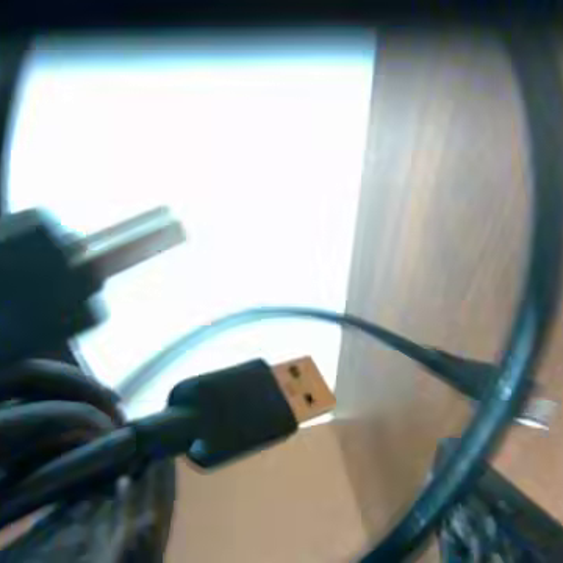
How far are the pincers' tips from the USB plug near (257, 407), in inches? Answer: approx. 0.6 in
